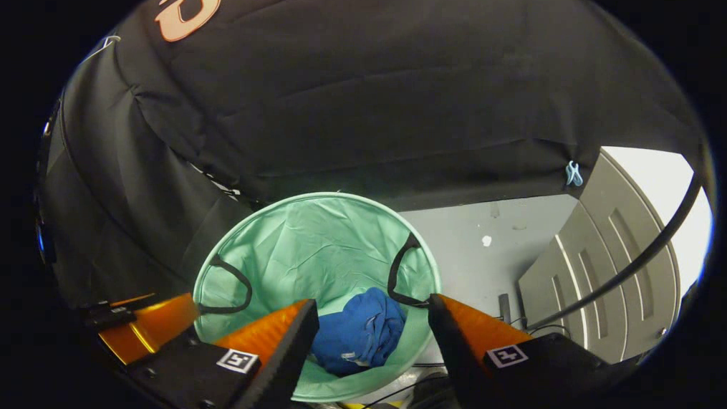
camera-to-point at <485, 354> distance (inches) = 3
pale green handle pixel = can't see any pale green handle
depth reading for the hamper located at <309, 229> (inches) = 19
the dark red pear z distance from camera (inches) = not in this picture
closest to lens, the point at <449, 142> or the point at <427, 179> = point at <449, 142>
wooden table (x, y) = not found
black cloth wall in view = yes
